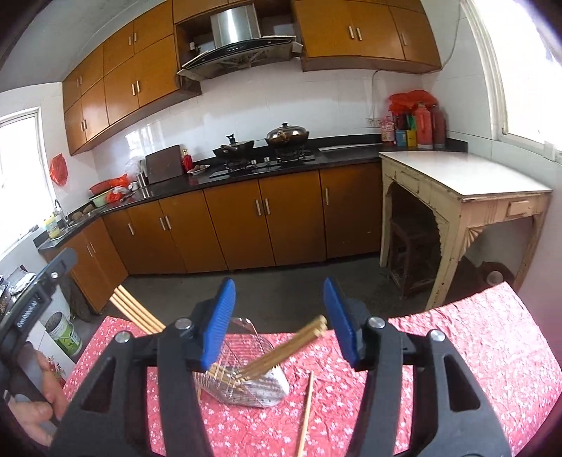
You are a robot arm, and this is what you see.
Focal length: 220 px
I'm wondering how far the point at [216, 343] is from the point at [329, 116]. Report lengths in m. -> ~1.831 metres.
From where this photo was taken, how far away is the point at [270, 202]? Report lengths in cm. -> ~134.5 centimetres.
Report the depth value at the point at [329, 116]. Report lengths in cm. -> ~157.1 centimetres.
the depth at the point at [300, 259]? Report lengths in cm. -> ~154.7 centimetres.
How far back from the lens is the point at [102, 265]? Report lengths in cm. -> ~141.0 centimetres.
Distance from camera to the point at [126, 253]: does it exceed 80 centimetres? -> Yes.
